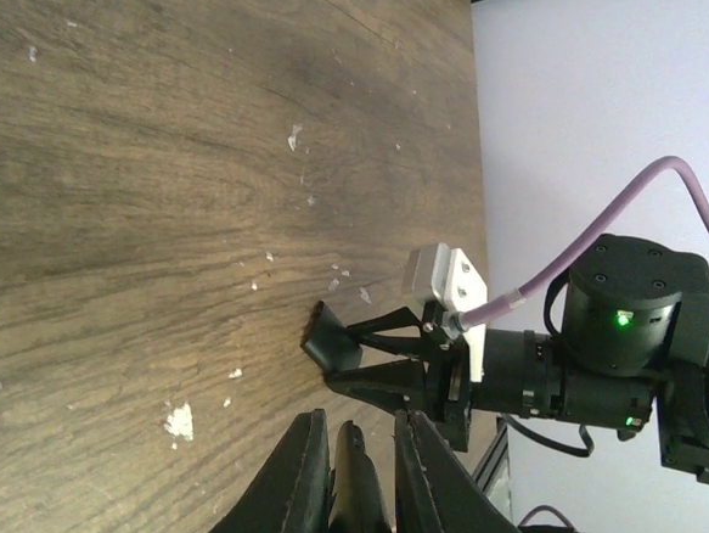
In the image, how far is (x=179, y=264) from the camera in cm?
24.2

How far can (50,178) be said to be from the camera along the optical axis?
0.189 meters

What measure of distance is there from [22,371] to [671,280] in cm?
30.1

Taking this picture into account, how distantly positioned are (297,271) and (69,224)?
156 millimetres

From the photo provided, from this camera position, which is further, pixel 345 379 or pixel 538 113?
pixel 538 113

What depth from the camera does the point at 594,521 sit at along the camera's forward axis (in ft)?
2.556

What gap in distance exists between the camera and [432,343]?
35.4 cm

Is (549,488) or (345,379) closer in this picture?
(345,379)

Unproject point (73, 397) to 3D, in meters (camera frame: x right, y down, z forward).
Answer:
(-0.115, 0.053, 0.194)

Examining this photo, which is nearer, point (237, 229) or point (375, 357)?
point (237, 229)

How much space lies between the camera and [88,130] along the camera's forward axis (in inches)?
7.99

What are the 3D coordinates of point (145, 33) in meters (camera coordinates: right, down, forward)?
(-0.102, -0.113, 0.230)

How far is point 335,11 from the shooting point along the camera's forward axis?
386 millimetres

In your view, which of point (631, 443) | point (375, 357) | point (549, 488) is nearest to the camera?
point (375, 357)

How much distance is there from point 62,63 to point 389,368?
0.245 meters

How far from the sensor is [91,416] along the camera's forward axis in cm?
20.0

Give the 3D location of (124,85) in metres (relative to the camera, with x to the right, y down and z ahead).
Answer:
(-0.106, -0.083, 0.219)

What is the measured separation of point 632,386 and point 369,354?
0.202 m

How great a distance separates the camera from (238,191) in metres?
0.282

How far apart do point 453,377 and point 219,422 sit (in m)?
0.144

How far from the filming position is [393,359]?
44.3 centimetres

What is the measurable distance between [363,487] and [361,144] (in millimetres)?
369

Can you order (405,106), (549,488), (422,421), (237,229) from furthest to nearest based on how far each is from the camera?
(549,488), (405,106), (237,229), (422,421)
